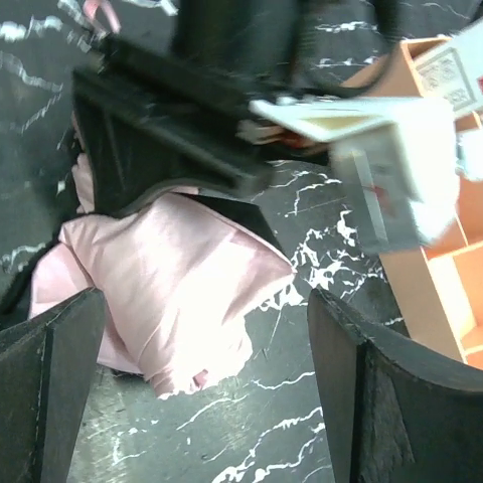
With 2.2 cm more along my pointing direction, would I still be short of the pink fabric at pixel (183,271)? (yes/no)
Yes.
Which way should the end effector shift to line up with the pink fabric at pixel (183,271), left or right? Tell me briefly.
For the pink fabric at pixel (183,271), it's left.
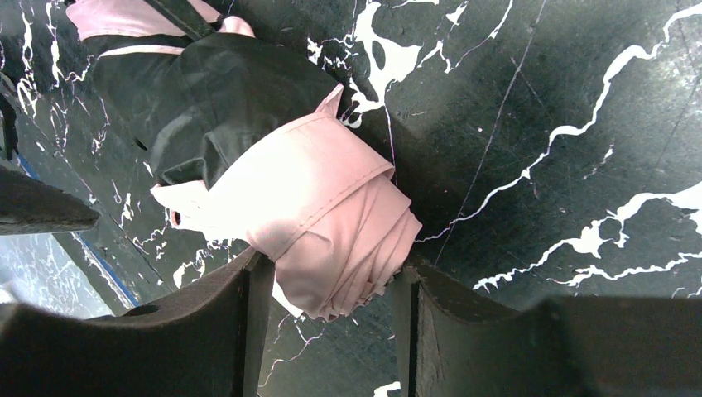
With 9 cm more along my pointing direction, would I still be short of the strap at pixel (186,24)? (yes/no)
No.
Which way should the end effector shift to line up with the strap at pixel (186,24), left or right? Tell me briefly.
For the strap at pixel (186,24), it's left.
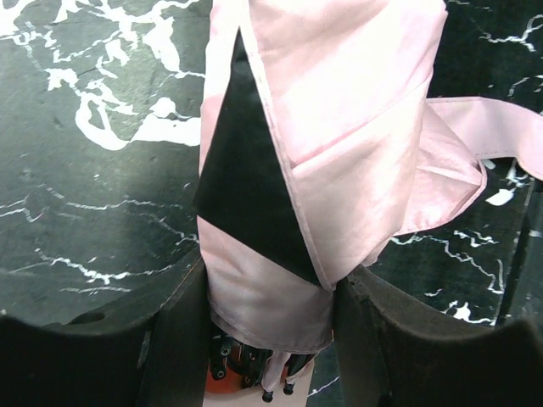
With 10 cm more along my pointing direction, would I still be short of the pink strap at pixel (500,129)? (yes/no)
No.
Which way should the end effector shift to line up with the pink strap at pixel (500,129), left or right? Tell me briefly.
For the pink strap at pixel (500,129), it's right.
